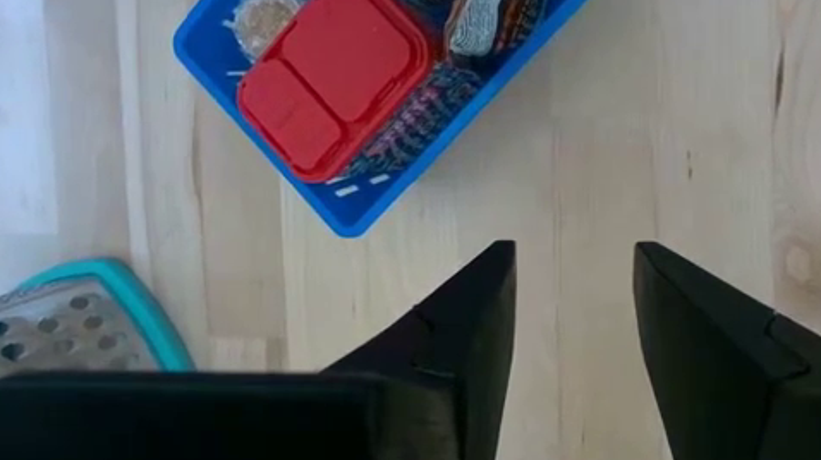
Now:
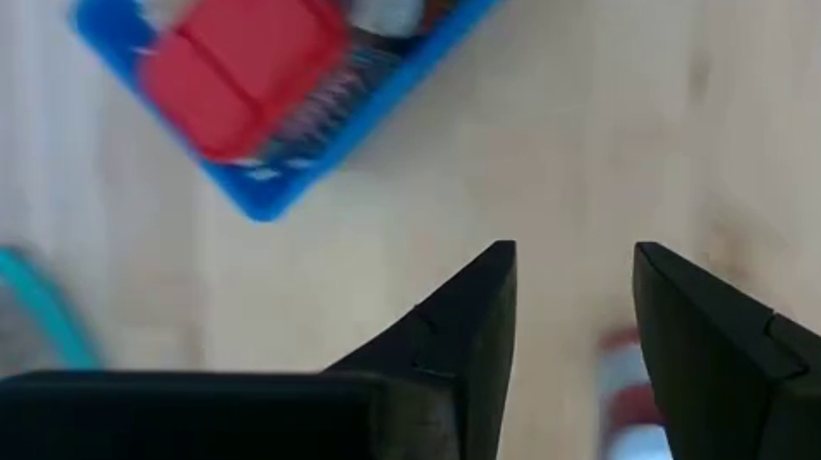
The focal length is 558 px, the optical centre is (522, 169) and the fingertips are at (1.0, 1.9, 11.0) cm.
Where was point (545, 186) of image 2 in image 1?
[621, 200]
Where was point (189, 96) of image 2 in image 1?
[283, 118]
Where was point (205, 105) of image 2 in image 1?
[297, 125]
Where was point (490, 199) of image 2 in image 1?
[566, 214]
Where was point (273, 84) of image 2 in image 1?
[360, 104]
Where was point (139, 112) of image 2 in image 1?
[238, 133]
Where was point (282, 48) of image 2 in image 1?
[368, 69]
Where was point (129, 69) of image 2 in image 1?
[229, 92]
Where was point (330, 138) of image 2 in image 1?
[412, 154]
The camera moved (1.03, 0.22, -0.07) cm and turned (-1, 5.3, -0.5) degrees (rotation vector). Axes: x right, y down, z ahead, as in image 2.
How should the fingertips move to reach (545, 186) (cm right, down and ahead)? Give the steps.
Match in image 1: (621, 200)
Lens distortion: small
With the camera's turn undone = (621, 200) rotated by (1, -5.3, 0.5) degrees = (568, 191)
Disparity in x = 568 - 545 = 23 px
Pixels from centre = 568 - 522 = 46 px
Depth = (focal length * move right - pixels from centre * move ahead) / disparity = (558 * 1.03 - 46 * (-0.07)) / 23 = (574.74 - (-3.22)) / 23 = 577.96 / 23 = 25.1 cm
Right of the camera = (x - centre x) * depth / focal length = (545 - 522) * 25.1 / 558 = 1.0 cm
Down from the camera = (y - centre y) * depth / focal length = (186 - 169) * 25.1 / 558 = 0.8 cm
Offset = (right, down, depth) - fingertips = (1.0, 0.8, 25.1) - (1.0, 1.9, 11.0) = (0.0, -1.1, 14.1) cm
Between the fingers? no
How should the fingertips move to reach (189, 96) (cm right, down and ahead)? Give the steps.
Match in image 1: (283, 118)
Lens distortion: small
With the camera's turn undone = (283, 118) rotated by (1, -5.3, 0.5) degrees = (219, 103)
Disparity in x = 219 - 189 = 30 px
Pixels from centre = 219 - 522 = -303 px
Depth = (focal length * move right - pixels from centre * move ahead) / disparity = (558 * 1.03 - (-303) * (-0.07)) / 30 = (574.74 - 21.21) / 30 = 553.53 / 30 = 18.5 cm
Right of the camera = (x - centre x) * depth / focal length = (189 - 522) * 18.5 / 558 = -11.0 cm
Down from the camera = (y - centre y) * depth / focal length = (96 - 169) * 18.5 / 558 = -2.4 cm
Offset = (right, down, depth) - fingertips = (-11.0, -2.4, 18.5) - (1.0, 1.9, 11.0) = (-12.0, -4.3, 7.5) cm
Between the fingers? no
